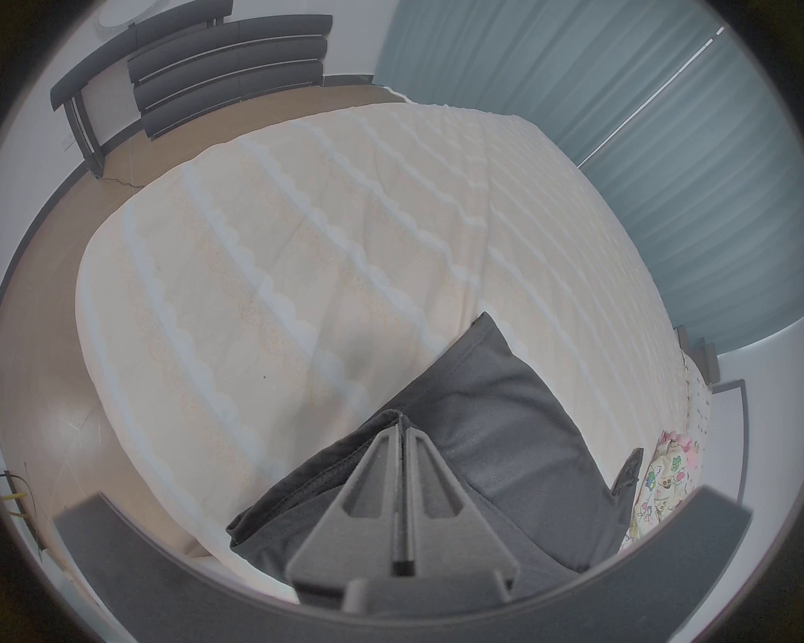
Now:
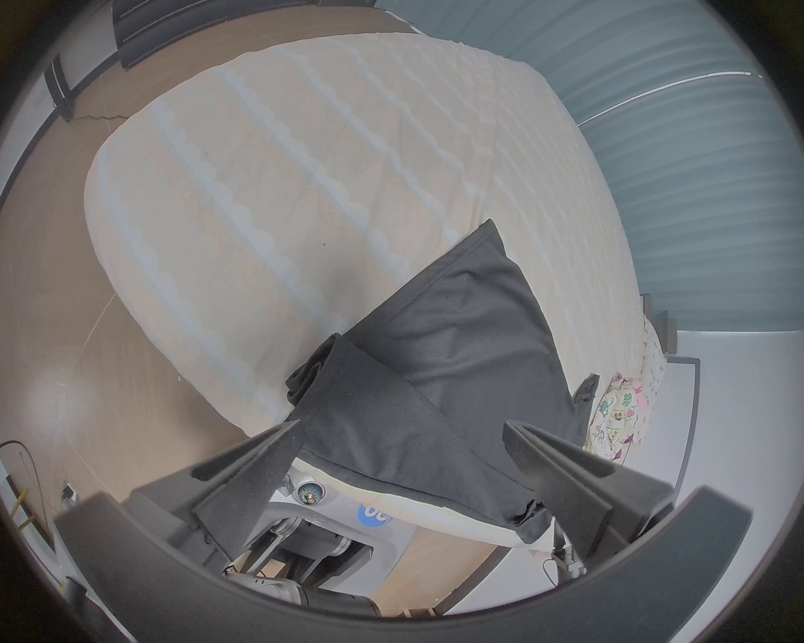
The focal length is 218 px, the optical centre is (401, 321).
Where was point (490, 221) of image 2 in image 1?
[485, 316]
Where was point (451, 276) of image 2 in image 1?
[432, 401]
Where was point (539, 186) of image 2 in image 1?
[547, 247]
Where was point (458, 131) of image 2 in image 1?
[442, 203]
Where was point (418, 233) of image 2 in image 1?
[385, 349]
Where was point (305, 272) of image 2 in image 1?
[243, 410]
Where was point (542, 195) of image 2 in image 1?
[553, 258]
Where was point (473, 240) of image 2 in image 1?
[462, 349]
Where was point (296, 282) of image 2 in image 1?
[234, 422]
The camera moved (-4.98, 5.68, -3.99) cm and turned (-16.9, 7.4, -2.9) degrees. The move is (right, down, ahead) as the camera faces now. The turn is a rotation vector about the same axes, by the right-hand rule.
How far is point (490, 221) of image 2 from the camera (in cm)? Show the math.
Match in image 1: (485, 316)
Lens distortion: too large to triangulate
Estimated depth: about 23.0 cm
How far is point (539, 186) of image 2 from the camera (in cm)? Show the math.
Match in image 1: (547, 247)
Lens distortion: too large to triangulate
Estimated depth: about 32.1 cm
